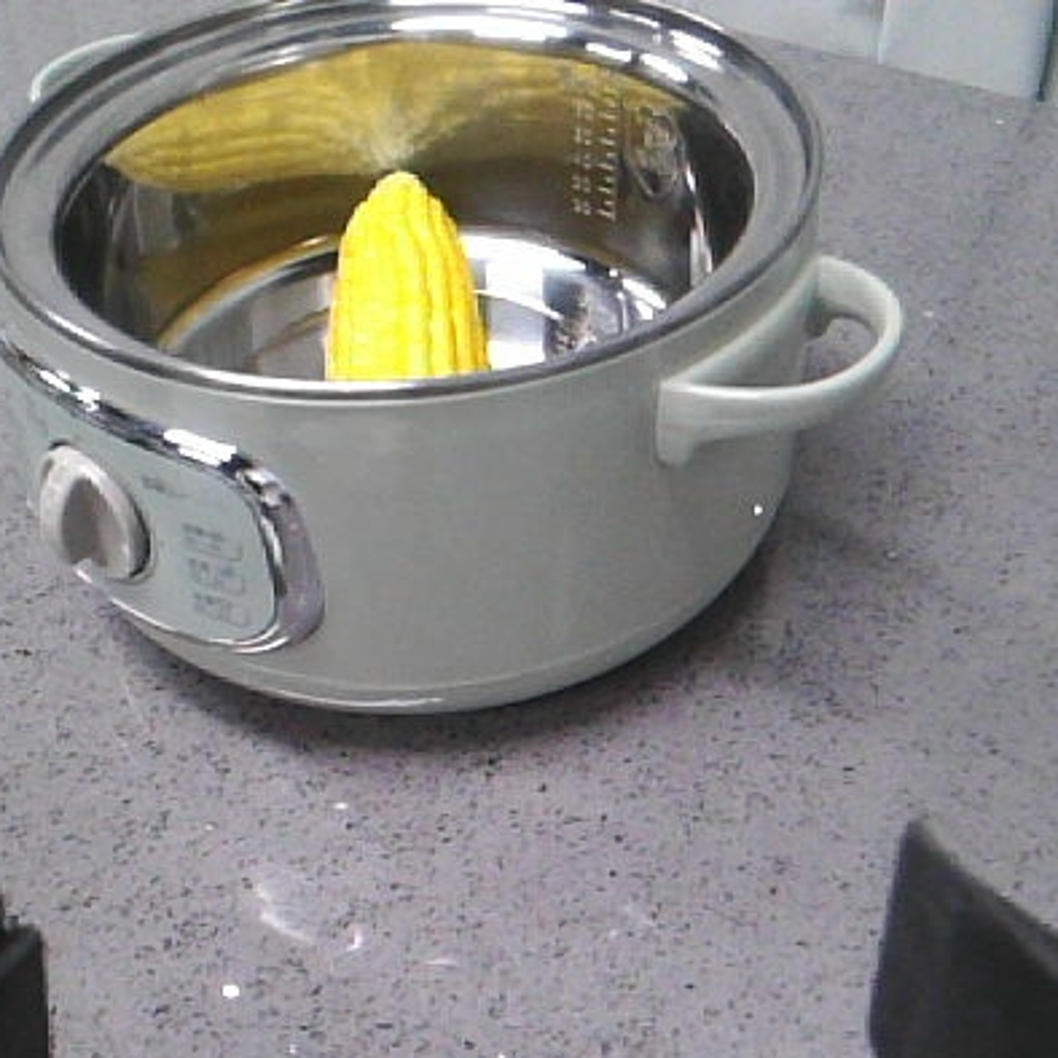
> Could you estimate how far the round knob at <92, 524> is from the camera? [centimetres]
The camera is 35.6 cm from the round knob at <92, 524>.
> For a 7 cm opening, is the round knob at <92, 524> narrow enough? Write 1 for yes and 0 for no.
1
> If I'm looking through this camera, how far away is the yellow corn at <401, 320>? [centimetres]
That's 39.7 cm.
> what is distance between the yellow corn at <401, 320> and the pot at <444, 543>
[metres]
Somewhere around 0.095 m.
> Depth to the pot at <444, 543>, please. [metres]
Roughly 0.334 m from the viewpoint.
